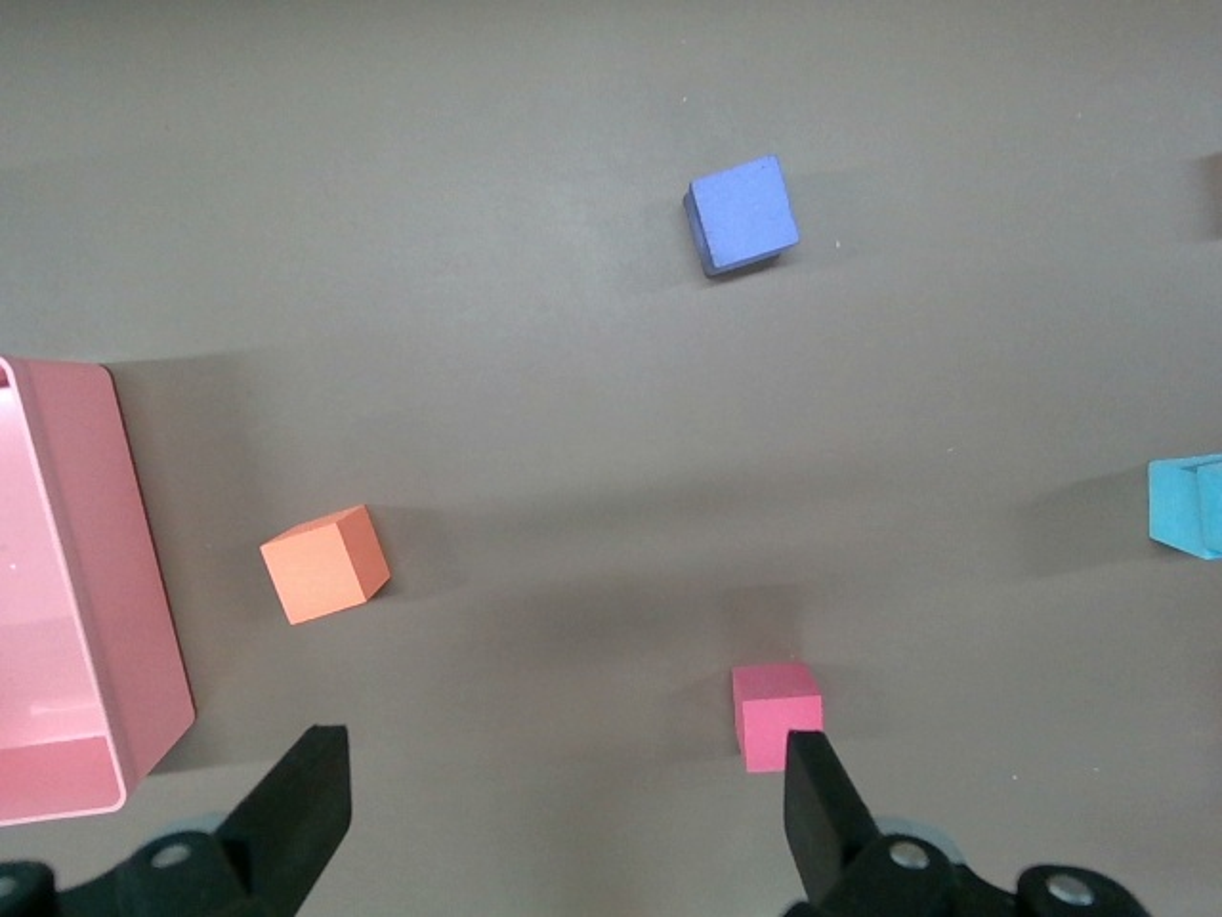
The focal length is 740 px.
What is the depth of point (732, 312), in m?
0.552
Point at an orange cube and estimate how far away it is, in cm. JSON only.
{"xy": [329, 568], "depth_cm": 52.6}
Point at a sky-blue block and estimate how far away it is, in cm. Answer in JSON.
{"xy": [739, 214], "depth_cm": 48.5}
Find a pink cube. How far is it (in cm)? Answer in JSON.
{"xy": [778, 698], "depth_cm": 53.9}
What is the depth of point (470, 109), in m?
0.530
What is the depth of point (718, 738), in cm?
61.0
